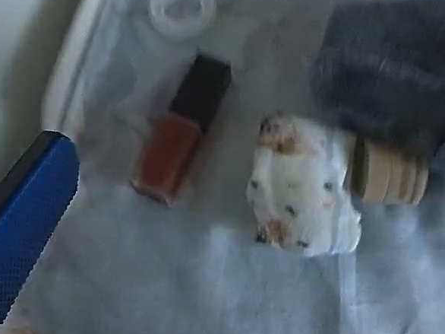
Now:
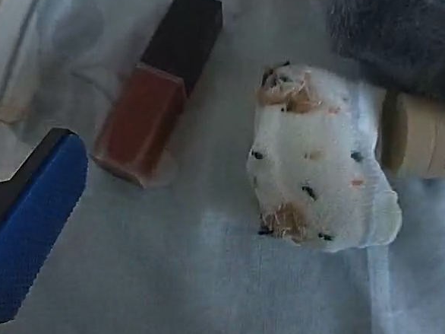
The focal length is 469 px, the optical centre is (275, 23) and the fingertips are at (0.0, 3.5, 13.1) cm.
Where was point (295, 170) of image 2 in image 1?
[282, 196]
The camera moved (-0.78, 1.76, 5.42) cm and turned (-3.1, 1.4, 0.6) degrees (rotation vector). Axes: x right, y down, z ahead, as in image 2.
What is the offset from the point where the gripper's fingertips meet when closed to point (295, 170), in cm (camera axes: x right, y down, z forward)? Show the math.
In image 1: (282, 196)
Lens distortion: small
With the camera's turn undone = (282, 196) rotated by (3.1, -1.4, -0.6) degrees = (272, 168)
Disparity in x = 272 - 295 = -23 px
Pixels from centre = 272 - 275 = -3 px
Depth = (focal length × move right - pixels from centre × move ahead) / disparity = (469 × (-0.78) - (-3) × 5.42) / (-23) = (-365.82 - (-16.26)) / (-23) = -349.56 / (-23) = 15.2 cm
Right of the camera ≈ 0.7 cm
Down from the camera ≈ 5.0 cm
From the fingertips = (right, down, depth) - fingertips = (0.7, 5.0, 15.2) - (0.0, 3.5, 13.1) = (0.7, 1.5, 2.1) cm
Would closing now pinch that exact spot? no
